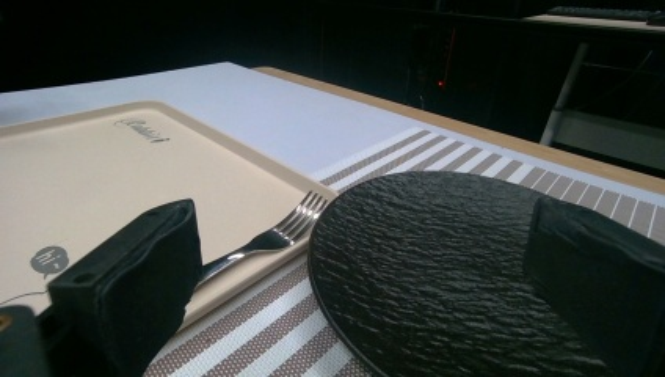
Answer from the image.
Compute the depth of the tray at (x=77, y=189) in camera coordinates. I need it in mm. 292 mm
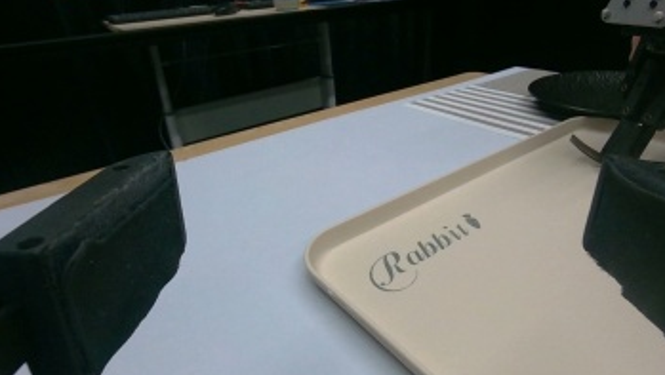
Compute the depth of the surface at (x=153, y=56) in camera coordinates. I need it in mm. 1512 mm
